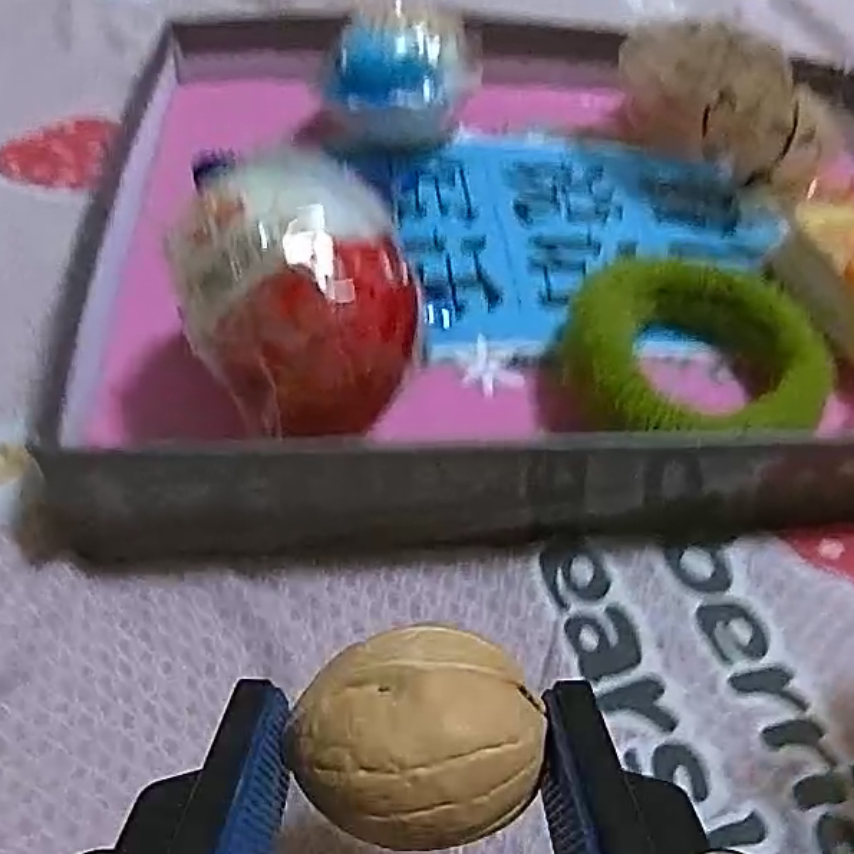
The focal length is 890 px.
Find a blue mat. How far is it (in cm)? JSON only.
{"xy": [551, 241], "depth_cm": 27.6}
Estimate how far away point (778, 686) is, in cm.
18.1
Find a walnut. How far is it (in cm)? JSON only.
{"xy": [415, 737], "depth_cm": 10.3}
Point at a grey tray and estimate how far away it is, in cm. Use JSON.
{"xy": [379, 500], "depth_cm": 19.2}
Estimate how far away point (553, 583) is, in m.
0.200
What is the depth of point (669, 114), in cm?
29.8
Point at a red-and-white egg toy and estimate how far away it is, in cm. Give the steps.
Position in the image: (300, 306)
Edges: (183, 326), (403, 260)
Span in the image = sqrt((403 - 183)**2 + (326 - 260)**2) = 230 px
Actual span ~ 4.9 cm
Depth = focal length * actual span / span in the image = 890 * 4.9 / 230 = 19.0 cm
